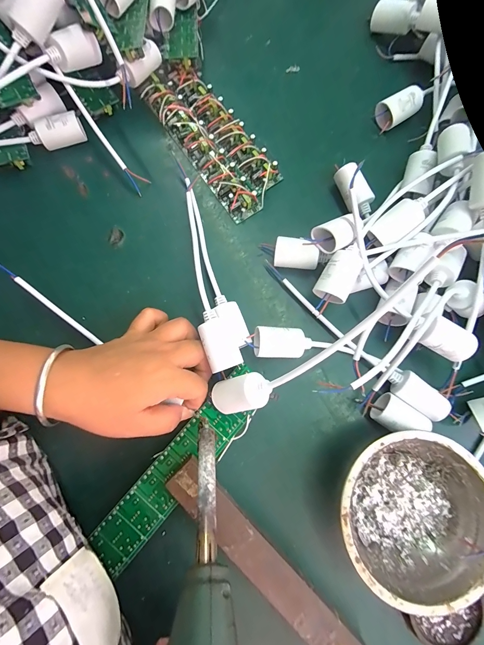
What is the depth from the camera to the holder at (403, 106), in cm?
33.4
